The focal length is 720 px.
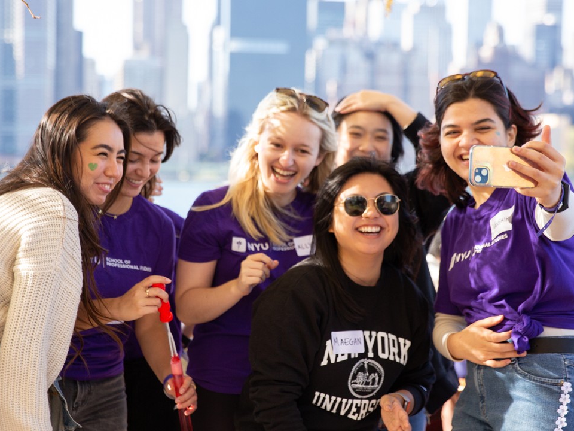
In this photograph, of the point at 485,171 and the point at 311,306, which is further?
the point at 311,306

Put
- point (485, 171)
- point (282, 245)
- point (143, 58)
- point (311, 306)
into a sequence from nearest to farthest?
point (485, 171), point (311, 306), point (282, 245), point (143, 58)

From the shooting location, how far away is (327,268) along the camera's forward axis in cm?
234

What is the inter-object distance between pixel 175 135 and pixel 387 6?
987mm

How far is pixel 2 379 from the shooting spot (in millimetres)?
1878

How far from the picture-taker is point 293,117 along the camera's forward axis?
8.82ft

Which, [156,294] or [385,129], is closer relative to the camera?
[156,294]

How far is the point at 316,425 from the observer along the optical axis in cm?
225

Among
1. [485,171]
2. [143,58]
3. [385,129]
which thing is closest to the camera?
[485,171]

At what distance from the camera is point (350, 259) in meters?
2.38

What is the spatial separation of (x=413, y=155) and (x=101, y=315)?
173cm

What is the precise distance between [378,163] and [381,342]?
0.60 metres

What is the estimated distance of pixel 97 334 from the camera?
255 centimetres

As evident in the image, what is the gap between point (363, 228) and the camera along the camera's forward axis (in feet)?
7.64

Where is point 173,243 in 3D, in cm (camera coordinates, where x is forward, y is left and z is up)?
(277, 43, -11)

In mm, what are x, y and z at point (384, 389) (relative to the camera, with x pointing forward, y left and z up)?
(2298, -311, -553)

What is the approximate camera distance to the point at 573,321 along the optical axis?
1973mm

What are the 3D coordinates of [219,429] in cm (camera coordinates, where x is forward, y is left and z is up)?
(252, 24, -75)

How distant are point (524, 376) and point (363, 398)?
0.51 metres

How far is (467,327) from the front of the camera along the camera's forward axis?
2.11 m

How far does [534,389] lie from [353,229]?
0.73 meters

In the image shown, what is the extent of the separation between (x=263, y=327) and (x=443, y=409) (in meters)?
1.36
